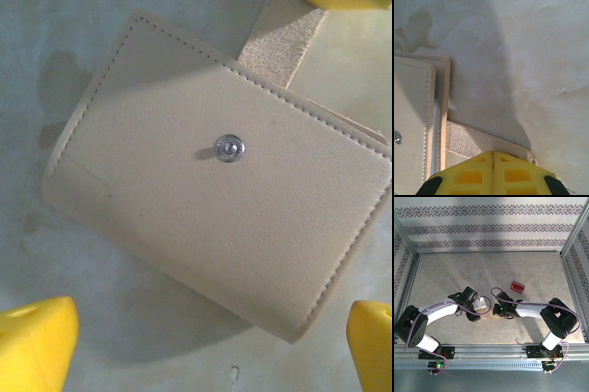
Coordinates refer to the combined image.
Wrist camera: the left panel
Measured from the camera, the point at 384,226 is 11.6 cm away.
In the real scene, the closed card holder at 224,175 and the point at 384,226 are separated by 6.5 cm, point to point.
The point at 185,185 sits 10.5 cm from the camera.
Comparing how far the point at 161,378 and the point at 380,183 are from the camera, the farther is the point at 161,378.
